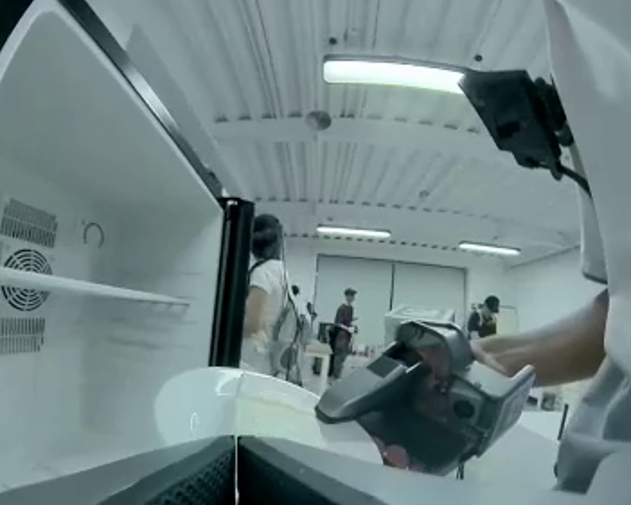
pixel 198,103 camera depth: 244 cm
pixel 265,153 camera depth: 369 cm
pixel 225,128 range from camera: 297 cm
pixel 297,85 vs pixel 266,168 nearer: pixel 297,85
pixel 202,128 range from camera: 264 cm
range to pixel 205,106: 262 cm
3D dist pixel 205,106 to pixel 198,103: 19 cm
